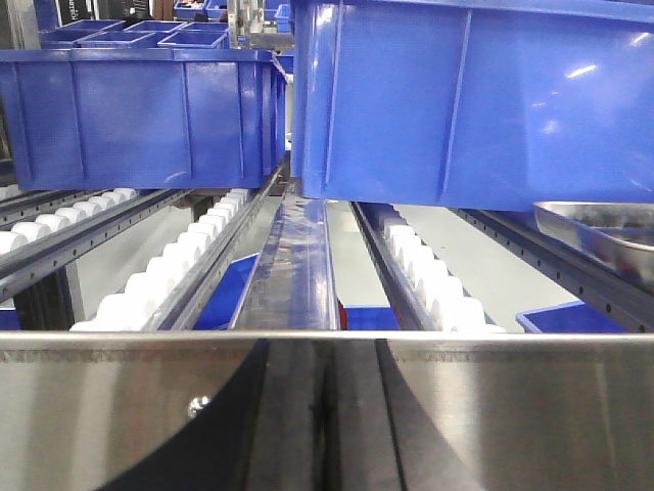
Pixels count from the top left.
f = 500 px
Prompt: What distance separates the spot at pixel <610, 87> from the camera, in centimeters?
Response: 41.4 cm

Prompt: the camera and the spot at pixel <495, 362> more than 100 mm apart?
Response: yes

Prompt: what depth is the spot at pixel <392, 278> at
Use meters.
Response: 0.370 m

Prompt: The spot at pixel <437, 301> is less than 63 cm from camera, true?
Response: yes

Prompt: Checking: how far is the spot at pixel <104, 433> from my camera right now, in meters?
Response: 0.156 m

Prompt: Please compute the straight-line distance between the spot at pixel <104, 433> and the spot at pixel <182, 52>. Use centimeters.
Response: 53.0 cm

